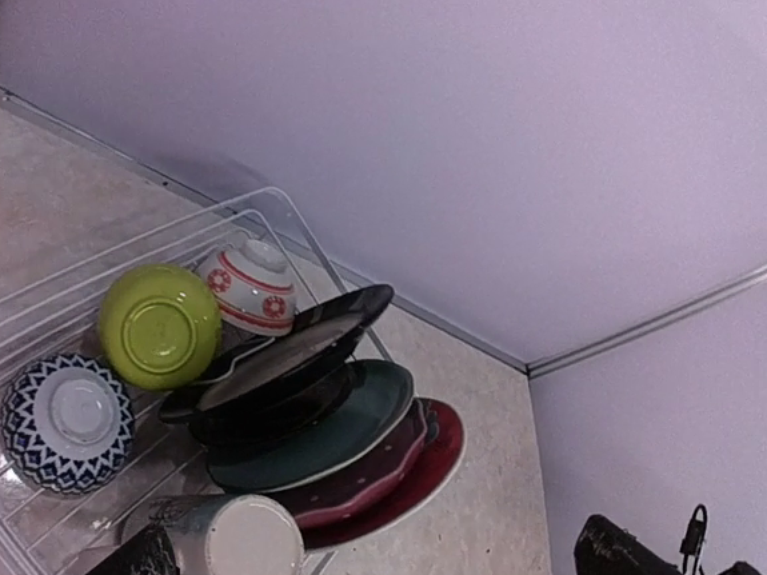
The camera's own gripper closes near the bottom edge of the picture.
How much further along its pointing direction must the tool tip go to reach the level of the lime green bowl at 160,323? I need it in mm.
~242 millimetres

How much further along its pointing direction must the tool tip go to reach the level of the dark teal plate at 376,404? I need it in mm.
~243 millimetres

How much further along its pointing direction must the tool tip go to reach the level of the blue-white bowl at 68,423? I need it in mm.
~156 millimetres

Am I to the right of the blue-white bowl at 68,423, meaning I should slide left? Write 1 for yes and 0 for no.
1

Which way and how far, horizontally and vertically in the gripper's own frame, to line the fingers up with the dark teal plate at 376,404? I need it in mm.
7 millimetres right / 139 millimetres down

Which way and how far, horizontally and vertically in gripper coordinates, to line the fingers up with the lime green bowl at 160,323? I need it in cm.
16.0 centimetres left / 6.6 centimetres down

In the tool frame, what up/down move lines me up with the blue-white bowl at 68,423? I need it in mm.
101 millimetres down

